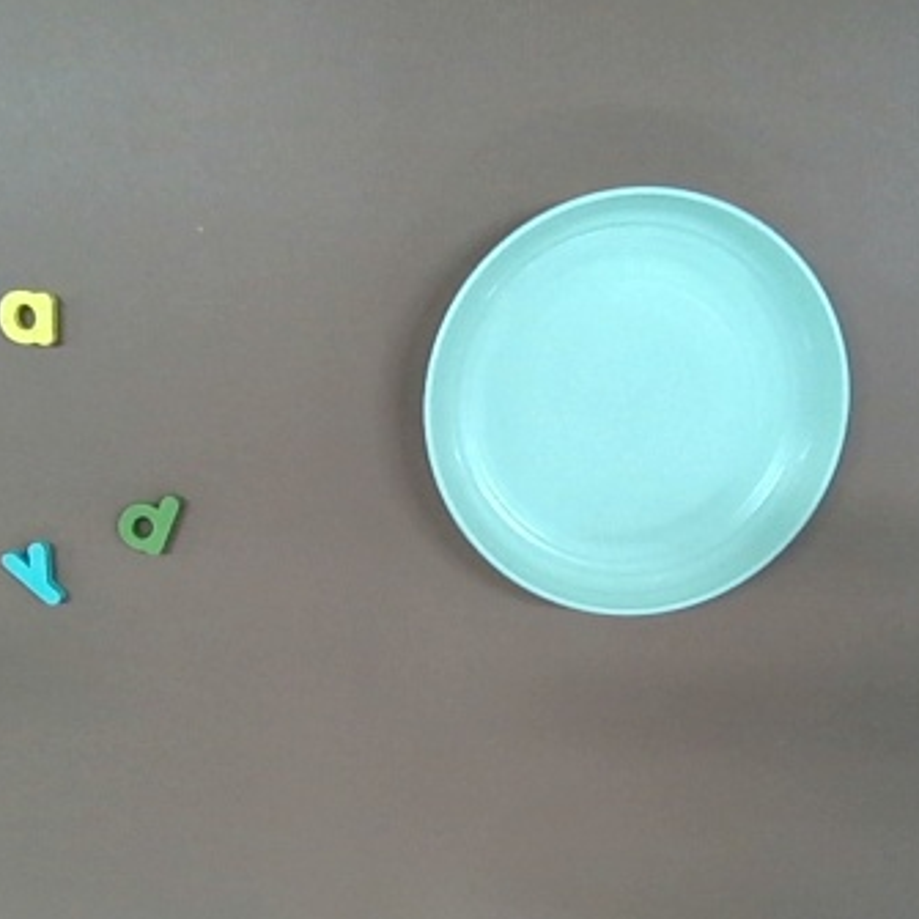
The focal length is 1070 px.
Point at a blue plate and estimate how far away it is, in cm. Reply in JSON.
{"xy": [640, 388], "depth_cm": 51.2}
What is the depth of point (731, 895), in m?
0.603
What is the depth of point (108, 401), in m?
0.515
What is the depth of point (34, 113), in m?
0.476
